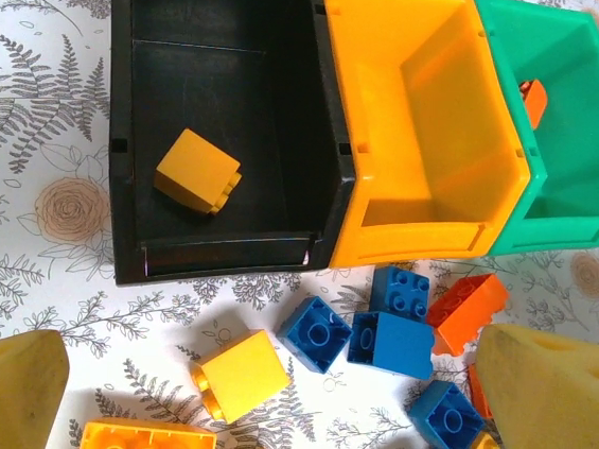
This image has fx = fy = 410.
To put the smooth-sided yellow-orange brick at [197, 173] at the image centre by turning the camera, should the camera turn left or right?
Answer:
left
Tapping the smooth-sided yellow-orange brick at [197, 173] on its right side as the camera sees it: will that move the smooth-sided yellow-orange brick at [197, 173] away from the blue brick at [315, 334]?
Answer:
yes
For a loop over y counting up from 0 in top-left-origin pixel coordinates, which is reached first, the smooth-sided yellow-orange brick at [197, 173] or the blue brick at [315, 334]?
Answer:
the smooth-sided yellow-orange brick
